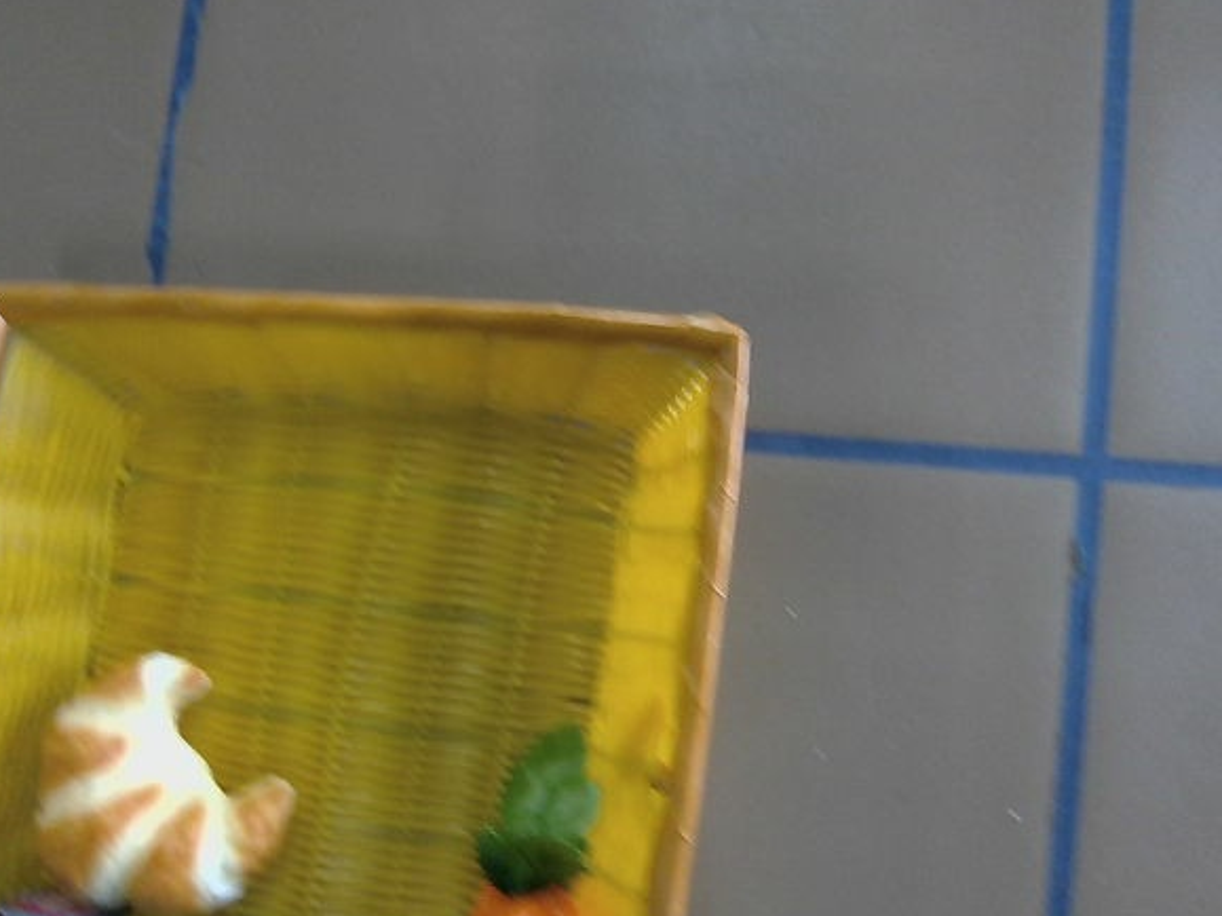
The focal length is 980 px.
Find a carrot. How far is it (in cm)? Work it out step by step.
Pixel: (530, 853)
Opposite edges: (477, 840), (586, 856)
Span in pixels = √((586 − 477)² + (856 − 840)²) = 110 px
Real span ≈ 4.0 cm
Depth = focal length × real span / span in pixels = 980 × 4.0 / 110 = 35.6 cm
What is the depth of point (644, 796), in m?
0.343
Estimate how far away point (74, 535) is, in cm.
39.6
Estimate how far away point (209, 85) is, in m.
0.434
